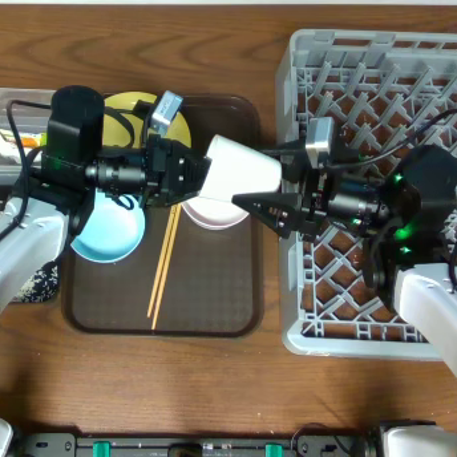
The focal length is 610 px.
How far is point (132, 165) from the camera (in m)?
0.69
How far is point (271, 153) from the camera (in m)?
0.71
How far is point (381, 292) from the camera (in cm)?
65.4
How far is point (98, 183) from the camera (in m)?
0.70
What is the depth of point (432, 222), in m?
0.61
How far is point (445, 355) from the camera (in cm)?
53.9
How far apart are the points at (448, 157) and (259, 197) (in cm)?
19.2
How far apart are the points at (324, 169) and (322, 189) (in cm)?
2.8
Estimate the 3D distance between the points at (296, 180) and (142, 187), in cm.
19.2
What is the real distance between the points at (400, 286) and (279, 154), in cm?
20.0
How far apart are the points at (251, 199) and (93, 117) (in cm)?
20.0
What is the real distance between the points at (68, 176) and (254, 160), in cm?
22.4
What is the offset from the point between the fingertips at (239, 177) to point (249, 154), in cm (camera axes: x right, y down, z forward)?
1.2, -2.7, 0.8
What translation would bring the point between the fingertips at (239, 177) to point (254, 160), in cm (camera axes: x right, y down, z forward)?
2.0, -2.2, 1.3
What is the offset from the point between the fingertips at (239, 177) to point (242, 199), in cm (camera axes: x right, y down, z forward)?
0.0, 2.7, -2.0
